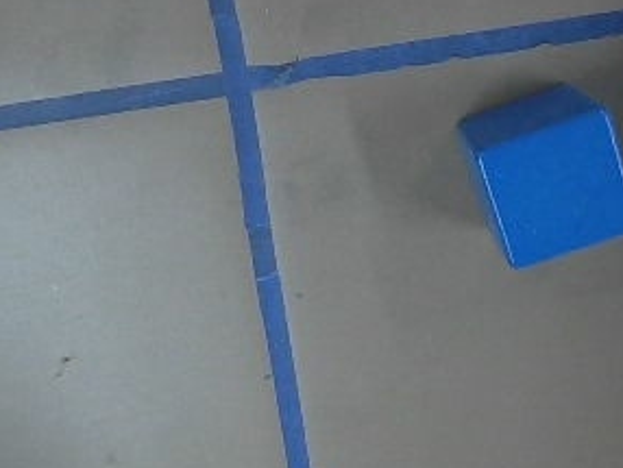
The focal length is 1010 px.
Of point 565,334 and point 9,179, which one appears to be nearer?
point 9,179

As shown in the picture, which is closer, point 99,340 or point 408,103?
point 408,103

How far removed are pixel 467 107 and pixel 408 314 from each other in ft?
0.30

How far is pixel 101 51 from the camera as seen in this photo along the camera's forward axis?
15.76 inches

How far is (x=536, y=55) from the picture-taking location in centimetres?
40.5

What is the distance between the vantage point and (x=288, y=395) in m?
0.45

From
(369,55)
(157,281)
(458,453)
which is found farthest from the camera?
(458,453)

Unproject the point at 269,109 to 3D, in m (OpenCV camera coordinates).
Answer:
(-0.017, -0.050, 0.410)

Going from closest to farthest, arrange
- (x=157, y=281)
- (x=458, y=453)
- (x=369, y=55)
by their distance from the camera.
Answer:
(x=369, y=55)
(x=157, y=281)
(x=458, y=453)

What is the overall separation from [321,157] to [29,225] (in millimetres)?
126

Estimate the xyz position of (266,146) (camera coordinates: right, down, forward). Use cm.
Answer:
(-1.8, -3.6, 41.4)

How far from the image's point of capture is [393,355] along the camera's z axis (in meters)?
0.45

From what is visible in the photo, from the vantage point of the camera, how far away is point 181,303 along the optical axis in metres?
0.44

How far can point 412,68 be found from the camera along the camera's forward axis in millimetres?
406

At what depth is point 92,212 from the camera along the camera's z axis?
0.42m

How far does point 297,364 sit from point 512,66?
0.514 ft

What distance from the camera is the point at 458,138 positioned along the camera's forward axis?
1.351ft

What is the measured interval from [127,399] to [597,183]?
0.22 m

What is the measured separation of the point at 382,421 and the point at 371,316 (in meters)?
0.05

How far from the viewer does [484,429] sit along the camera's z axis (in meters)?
0.46

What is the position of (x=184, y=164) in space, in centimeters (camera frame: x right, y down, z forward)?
(-5.3, -2.9, 41.6)

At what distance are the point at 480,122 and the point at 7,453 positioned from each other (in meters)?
0.26

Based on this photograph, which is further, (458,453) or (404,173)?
(458,453)
